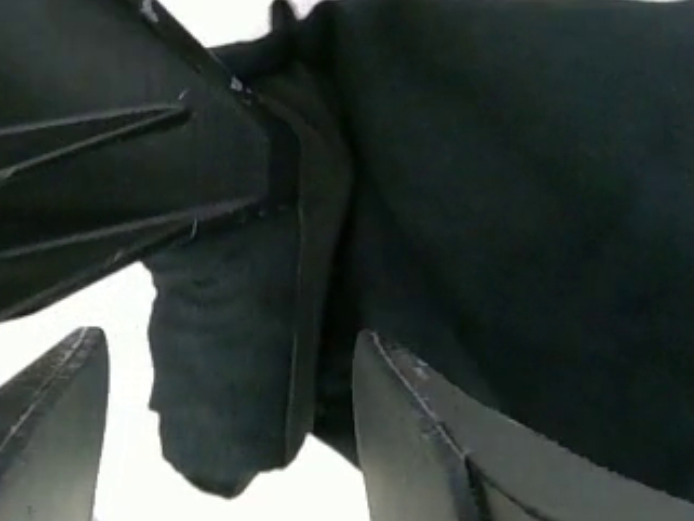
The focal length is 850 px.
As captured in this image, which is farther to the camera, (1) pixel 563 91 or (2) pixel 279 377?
(2) pixel 279 377

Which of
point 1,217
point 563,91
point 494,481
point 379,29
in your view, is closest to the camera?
point 494,481

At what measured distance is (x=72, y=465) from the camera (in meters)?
0.118

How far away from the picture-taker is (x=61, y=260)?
13.3 cm

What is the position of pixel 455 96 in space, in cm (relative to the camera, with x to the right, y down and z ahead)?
(2.0, -3.1, 16.3)

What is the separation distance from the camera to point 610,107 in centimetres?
14.6

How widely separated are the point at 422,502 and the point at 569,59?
0.284ft

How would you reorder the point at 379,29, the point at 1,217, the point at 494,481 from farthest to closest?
1. the point at 379,29
2. the point at 1,217
3. the point at 494,481

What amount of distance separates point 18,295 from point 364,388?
0.056 metres

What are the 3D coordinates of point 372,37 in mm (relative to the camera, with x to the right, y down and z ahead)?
(5, -45, 172)

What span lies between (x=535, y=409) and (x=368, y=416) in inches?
1.95

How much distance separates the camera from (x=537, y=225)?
0.517 ft

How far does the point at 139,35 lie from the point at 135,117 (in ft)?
0.044

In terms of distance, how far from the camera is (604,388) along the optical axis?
0.158 meters

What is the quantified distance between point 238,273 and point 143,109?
4.1cm

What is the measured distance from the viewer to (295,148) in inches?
6.81

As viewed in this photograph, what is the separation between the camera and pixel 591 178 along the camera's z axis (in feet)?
0.490

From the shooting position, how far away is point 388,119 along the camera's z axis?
0.172 meters

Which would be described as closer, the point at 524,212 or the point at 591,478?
the point at 591,478

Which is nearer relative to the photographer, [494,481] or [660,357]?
[494,481]

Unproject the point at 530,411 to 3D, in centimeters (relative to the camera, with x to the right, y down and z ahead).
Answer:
(3.4, 2.8, 16.8)

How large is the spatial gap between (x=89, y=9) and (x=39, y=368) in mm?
55

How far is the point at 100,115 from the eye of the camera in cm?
13.3
